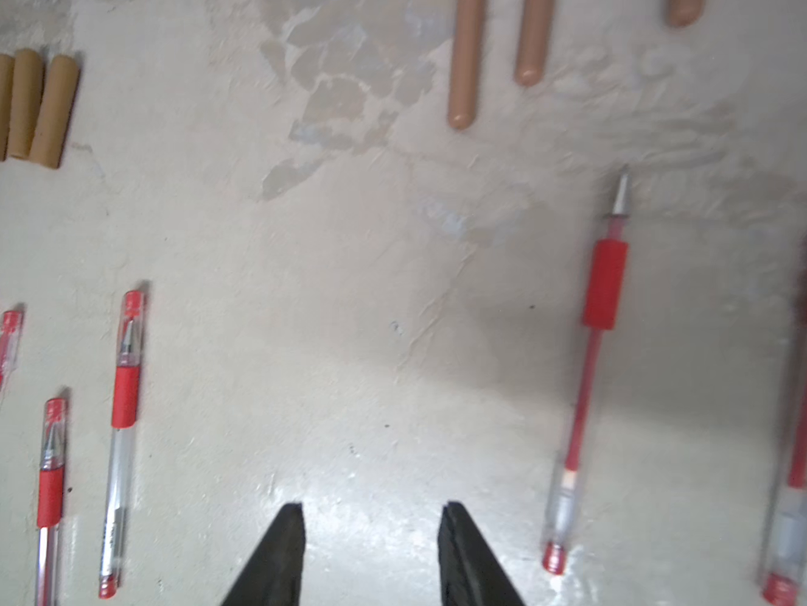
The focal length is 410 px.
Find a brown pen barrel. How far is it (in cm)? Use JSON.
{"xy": [473, 2], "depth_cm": 16.1}
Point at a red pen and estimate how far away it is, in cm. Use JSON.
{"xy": [125, 407], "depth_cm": 20.9}
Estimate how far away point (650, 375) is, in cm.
14.8
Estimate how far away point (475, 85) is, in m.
0.16
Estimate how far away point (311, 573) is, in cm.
18.6
